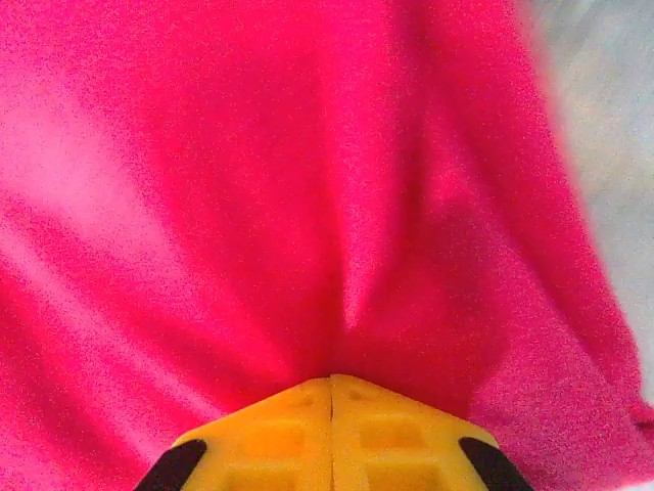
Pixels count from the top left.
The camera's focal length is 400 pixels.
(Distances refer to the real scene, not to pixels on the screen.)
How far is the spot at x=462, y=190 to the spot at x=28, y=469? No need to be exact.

Looks like 5 inches.

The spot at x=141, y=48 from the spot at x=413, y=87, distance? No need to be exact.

2 inches

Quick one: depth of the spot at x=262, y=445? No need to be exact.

Estimated at 3 inches.

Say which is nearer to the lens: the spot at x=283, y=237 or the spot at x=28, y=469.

Pretty sure it's the spot at x=283, y=237.

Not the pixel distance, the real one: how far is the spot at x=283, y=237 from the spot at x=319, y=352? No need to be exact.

1 inch

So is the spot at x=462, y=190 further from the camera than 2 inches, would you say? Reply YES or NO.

YES

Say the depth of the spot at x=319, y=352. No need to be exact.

Looks like 4 inches.

